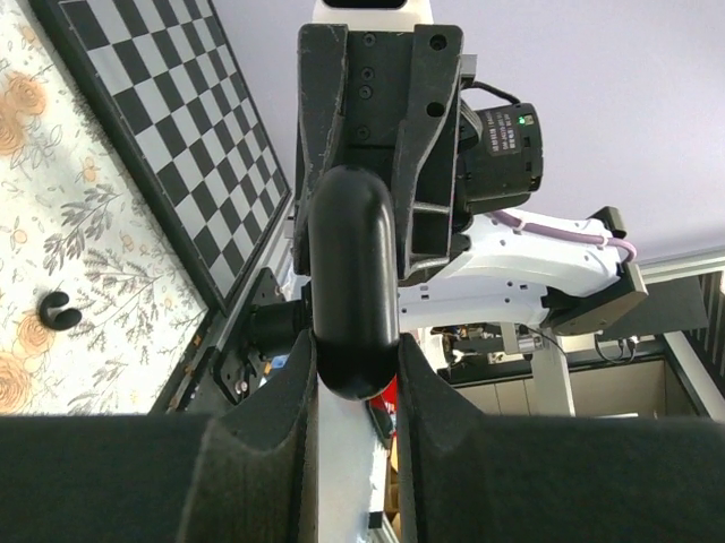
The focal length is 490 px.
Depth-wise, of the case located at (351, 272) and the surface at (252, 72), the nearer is the case located at (351, 272).
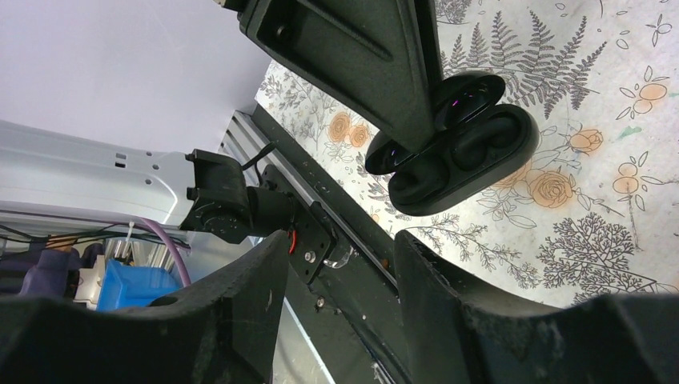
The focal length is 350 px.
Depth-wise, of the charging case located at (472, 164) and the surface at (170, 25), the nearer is the charging case located at (472, 164).
